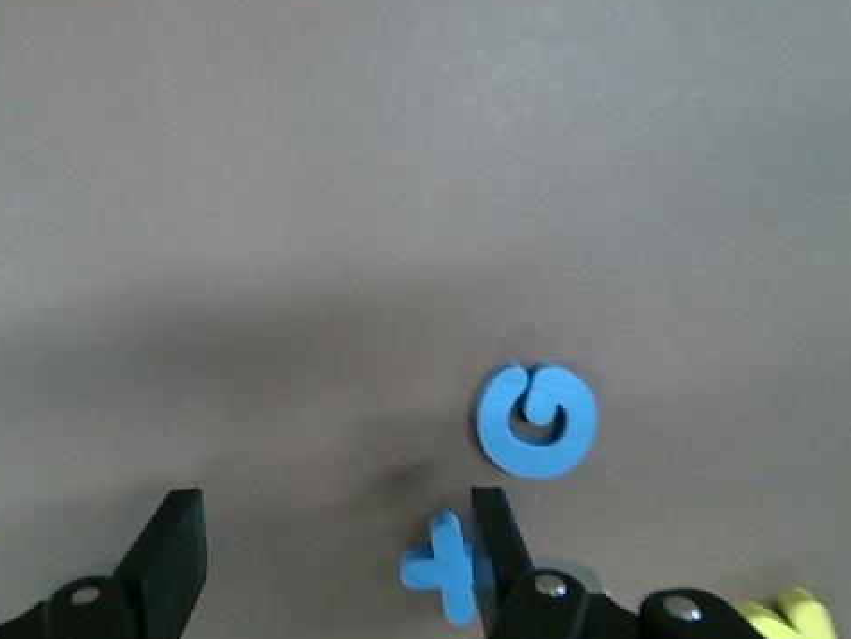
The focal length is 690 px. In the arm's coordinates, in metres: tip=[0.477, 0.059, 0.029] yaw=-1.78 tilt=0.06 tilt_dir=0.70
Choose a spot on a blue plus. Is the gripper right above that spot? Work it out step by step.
Blue plus: at (442, 568)
Spot straight below the gripper: (347, 470)
Error right in the image ~ 0.026 m
Error up in the image ~ -0.026 m
Image right, in the arm's axes = (cos(yaw), sin(yaw)) = (cos(-1.78), sin(-1.78)) = (-0.208, -0.978)
Image up, in the arm's axes = (-sin(yaw), cos(yaw)) = (0.978, -0.208)
Move = error right * image right + error up * image up = 0.026 * (-0.208, -0.978) + (-0.026) * (0.978, -0.208) = (-0.031, -0.020) m
Target = tip + move = (0.477, 0.059) + (-0.031, -0.020) = (0.446, 0.039) m
Length of the move = sqrt((-0.031)**2 + (-0.020)**2) = 0.037 m
Lined up (within 0.02 m)? 0.037 >= 0.02, so no
